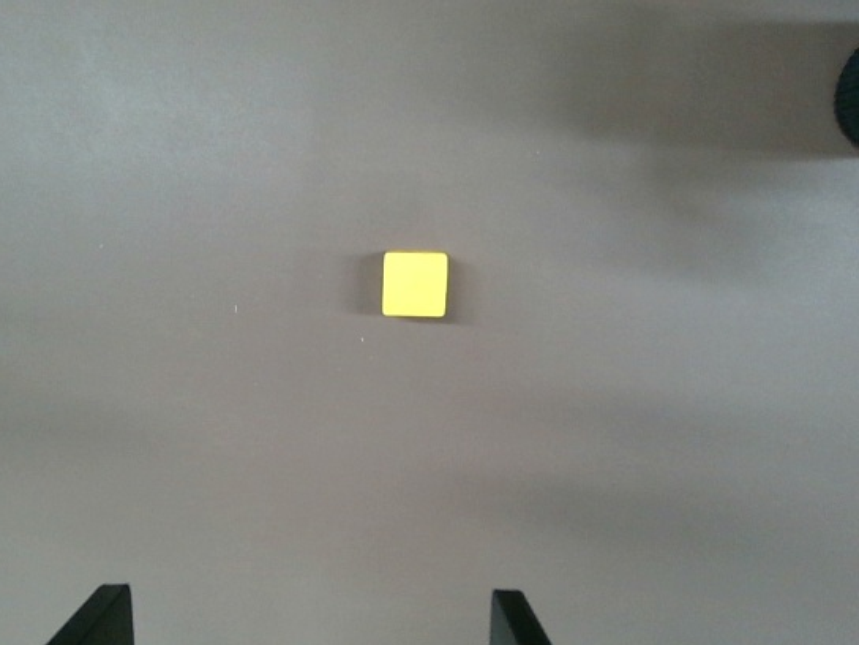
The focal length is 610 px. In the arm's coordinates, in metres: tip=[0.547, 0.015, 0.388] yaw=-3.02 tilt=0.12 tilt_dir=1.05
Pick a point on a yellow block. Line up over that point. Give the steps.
Yellow block: pixel (414, 275)
Spot straight below the gripper: (373, 354)
Gap right in the picture ≈ 0.034 m
Gap up in the picture ≈ 0.072 m
Picture right, in the arm's axes = (cos(yaw), sin(yaw)) = (cos(-3.02), sin(-3.02)) = (-0.993, -0.121)
Picture up, in the arm's axes = (-sin(yaw), cos(yaw)) = (0.121, -0.993)
Move = gap right × picture right + gap up × picture up = 0.034 × (-0.993, -0.121) + 0.072 × (0.121, -0.993) = (-0.025, -0.076) m
Goal = tip + move = (0.547, 0.015) + (-0.025, -0.076) = (0.522, -0.061) m
Distance to move = √((-0.025)² + (-0.076)²) = 0.080 m
Lined up before the move (within 0.02 m)? 0.080 ≥ 0.02, so no
